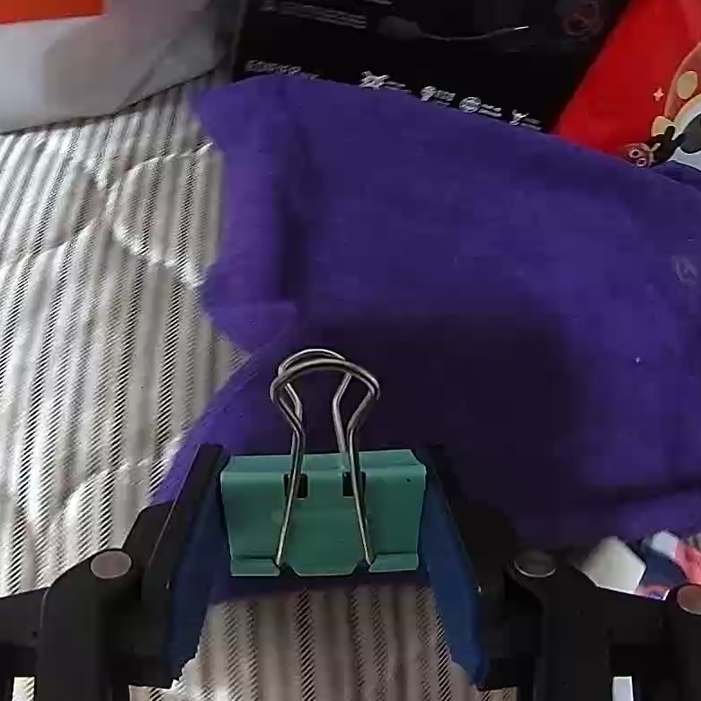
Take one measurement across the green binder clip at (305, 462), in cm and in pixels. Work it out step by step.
True size ≈ 3.9 cm
Edge pixels: (228, 462), (420, 462)
Size in pixels = 420 - 228 = 192 px
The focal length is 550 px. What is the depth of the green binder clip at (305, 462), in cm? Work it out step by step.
Depth = focal length × true size / size in pixels = 550 × 3.9 / 192 = 11.2 cm
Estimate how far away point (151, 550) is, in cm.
7.9
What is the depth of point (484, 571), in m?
0.074
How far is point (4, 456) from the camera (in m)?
0.162
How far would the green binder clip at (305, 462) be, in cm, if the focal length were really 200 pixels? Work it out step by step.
Depth = focal length × true size / size in pixels = 200 × 3.9 / 192 = 4.1 cm
